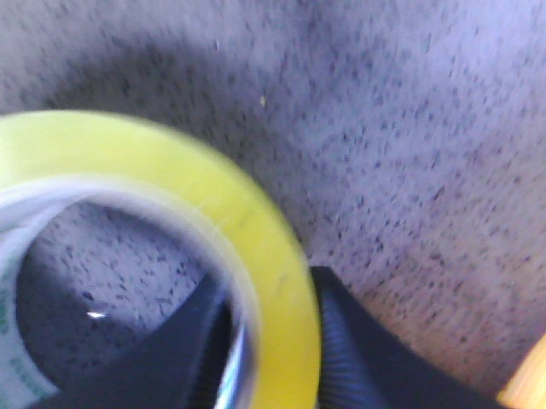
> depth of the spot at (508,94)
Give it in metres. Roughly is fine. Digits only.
0.15
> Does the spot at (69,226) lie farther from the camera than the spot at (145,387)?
Yes.
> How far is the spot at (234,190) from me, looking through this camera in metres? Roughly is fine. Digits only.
0.09
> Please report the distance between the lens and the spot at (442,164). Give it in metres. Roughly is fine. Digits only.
0.15
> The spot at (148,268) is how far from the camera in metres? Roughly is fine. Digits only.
0.14
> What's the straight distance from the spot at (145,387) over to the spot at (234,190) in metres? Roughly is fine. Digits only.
0.04
